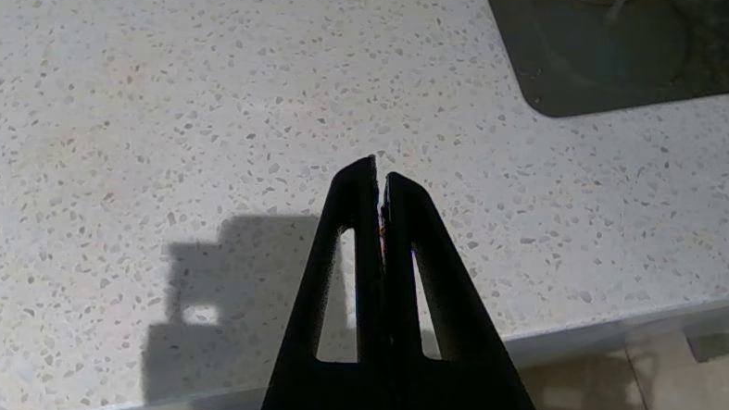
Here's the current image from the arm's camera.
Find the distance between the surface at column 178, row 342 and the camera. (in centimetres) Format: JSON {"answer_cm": 23.2}
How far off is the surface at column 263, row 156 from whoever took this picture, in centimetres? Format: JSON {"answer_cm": 26.7}
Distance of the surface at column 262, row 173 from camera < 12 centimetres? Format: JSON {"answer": false}
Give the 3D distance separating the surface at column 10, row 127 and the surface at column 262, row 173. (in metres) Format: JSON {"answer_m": 0.114}
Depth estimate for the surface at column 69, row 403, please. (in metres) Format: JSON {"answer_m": 0.218}
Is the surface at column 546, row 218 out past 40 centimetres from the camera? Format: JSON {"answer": false}
